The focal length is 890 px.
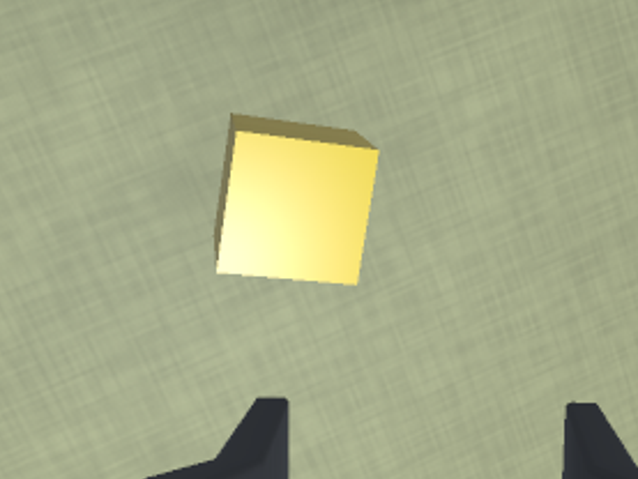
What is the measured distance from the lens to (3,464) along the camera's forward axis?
325 millimetres

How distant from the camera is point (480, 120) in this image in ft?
1.034

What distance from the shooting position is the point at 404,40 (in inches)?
11.98

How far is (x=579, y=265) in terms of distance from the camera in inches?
13.20

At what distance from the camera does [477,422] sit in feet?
1.136

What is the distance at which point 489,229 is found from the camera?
326 mm

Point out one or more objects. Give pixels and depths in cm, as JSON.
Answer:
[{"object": "block", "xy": [293, 201], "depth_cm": 27.0}]

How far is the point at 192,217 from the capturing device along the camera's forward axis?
1.020ft
